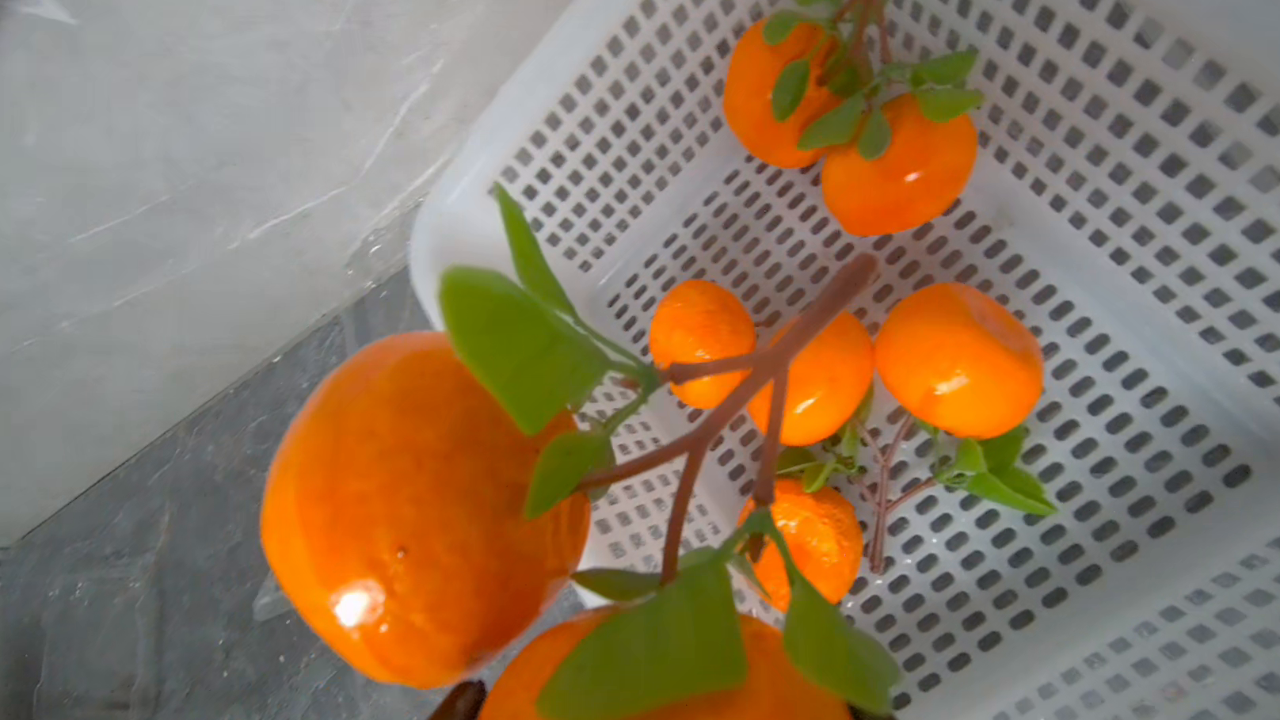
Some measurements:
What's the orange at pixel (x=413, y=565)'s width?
50mm.
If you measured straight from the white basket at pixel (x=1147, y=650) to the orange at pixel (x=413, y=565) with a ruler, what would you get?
260mm.
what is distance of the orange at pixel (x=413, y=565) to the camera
80mm.
